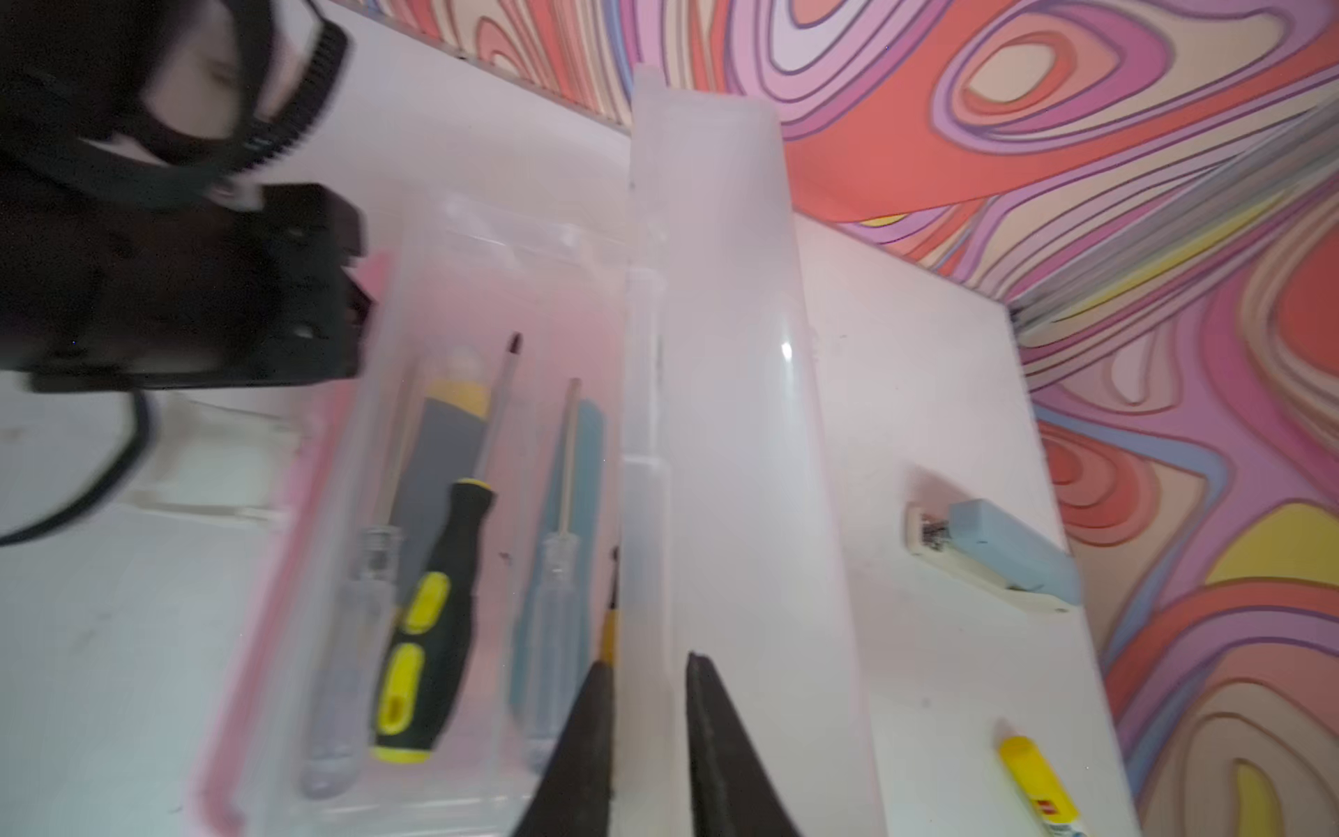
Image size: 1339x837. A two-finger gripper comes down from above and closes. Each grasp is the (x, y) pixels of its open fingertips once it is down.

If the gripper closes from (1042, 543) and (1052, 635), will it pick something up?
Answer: No

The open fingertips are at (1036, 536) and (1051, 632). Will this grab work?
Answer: No

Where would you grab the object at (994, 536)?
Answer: [[973, 495], [981, 594]]

